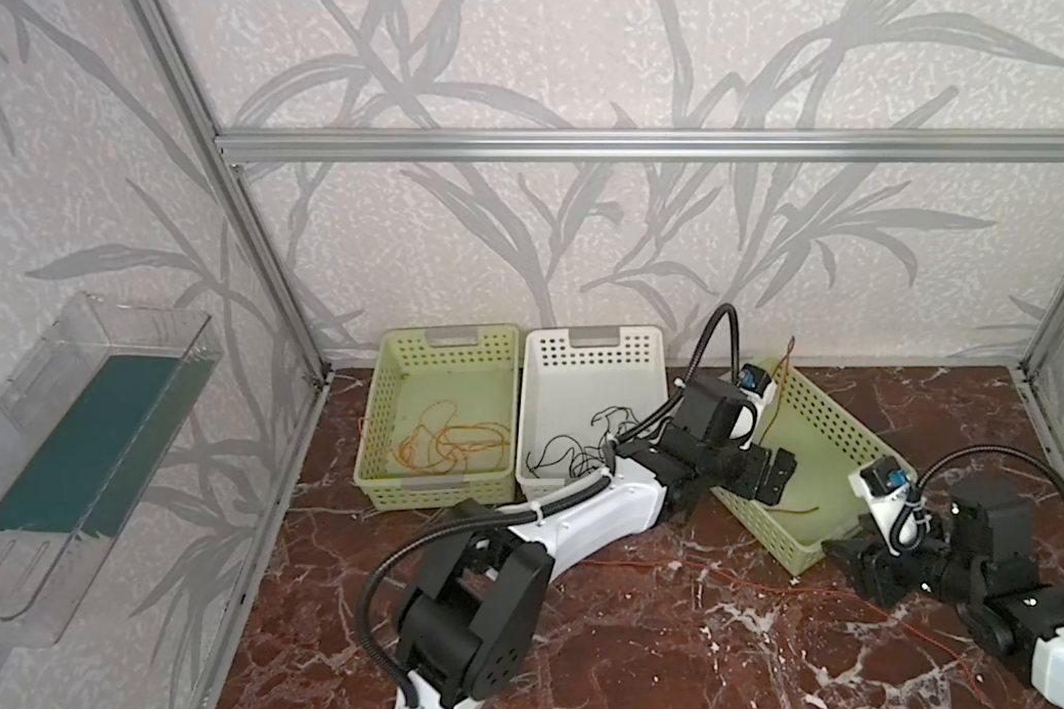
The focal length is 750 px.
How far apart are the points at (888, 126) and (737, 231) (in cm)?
24.2
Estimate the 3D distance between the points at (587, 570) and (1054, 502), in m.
0.671
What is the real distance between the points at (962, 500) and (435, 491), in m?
0.671
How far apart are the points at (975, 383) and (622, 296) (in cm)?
59.0
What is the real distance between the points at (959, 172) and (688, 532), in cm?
61.6
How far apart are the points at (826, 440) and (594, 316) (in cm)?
41.4
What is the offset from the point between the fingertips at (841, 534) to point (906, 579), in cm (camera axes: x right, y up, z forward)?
3.6, -2.9, -10.9
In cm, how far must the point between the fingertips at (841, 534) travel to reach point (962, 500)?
20.4
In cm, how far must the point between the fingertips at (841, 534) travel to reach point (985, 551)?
21.1
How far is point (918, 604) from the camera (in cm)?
97.0
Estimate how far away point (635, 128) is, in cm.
97.4
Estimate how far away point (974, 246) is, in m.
1.118
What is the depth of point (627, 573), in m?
0.994
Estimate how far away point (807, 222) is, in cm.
108.8
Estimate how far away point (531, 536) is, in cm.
57.4
